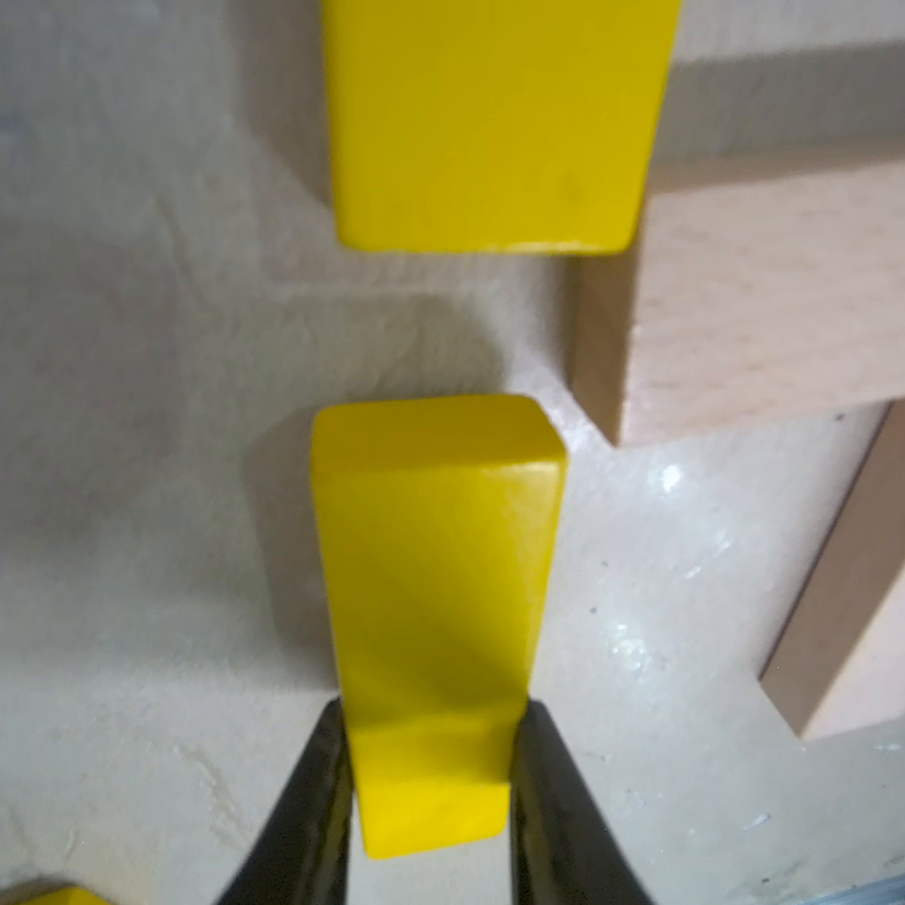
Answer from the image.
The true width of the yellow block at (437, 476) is 3.1 cm.
